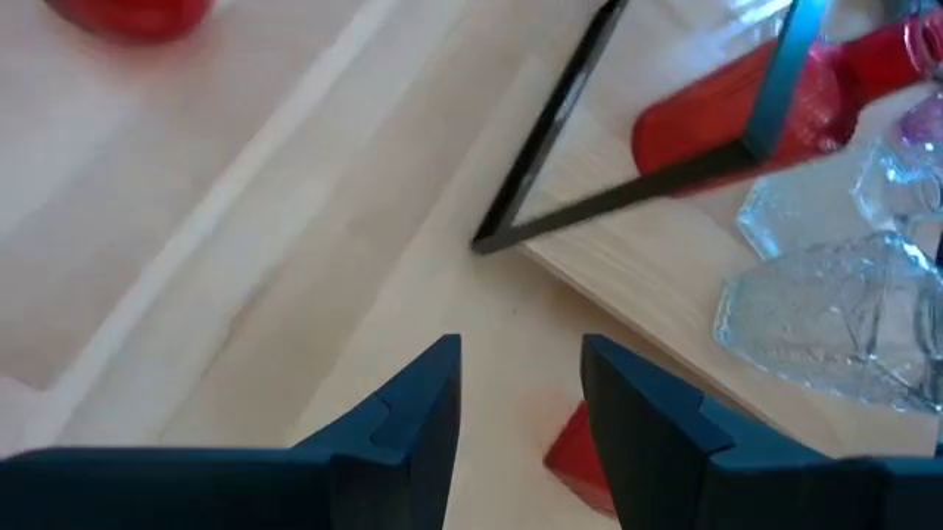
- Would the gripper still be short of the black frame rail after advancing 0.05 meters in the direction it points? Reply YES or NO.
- NO
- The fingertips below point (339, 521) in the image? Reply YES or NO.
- NO
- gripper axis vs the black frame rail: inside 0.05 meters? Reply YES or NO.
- NO
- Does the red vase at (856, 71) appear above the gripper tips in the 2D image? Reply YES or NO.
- YES
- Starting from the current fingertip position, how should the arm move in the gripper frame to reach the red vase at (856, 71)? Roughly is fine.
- Right: 0.14 meters; up: 0.07 meters; forward: 0.10 meters
